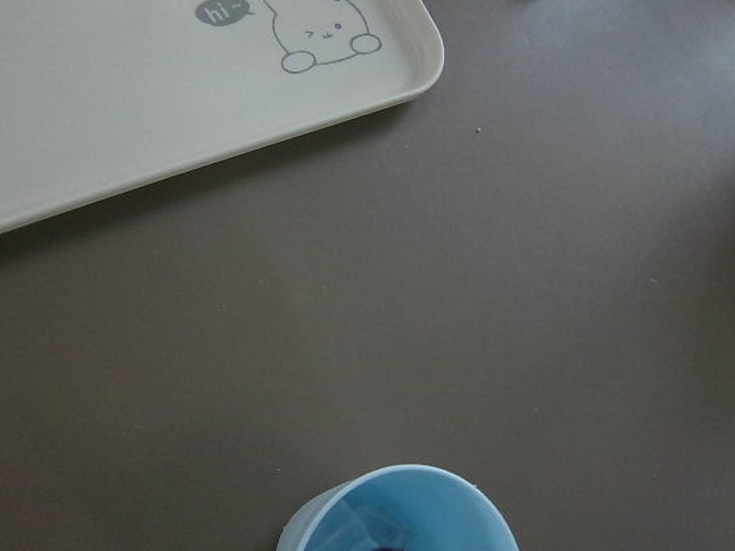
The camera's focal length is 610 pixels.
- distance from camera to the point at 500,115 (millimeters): 349
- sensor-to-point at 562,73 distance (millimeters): 374
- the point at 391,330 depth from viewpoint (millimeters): 292
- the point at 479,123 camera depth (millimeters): 343
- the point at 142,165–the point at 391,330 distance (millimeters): 135
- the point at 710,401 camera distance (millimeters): 337
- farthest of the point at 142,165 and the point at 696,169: point at 696,169
